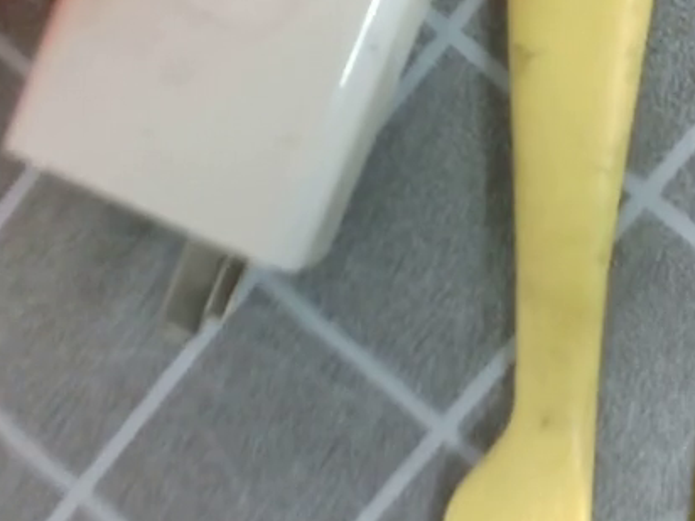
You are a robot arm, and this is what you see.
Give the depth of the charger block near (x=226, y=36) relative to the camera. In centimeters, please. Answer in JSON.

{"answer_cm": 13.3}

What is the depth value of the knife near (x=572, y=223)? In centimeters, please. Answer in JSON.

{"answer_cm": 14.8}

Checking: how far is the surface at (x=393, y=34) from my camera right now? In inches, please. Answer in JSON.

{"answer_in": 5.3}

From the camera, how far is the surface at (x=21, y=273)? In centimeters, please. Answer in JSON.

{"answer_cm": 17.1}

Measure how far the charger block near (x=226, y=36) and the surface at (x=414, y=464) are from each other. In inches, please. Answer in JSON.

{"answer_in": 2.9}

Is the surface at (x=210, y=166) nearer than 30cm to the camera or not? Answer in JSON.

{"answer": true}

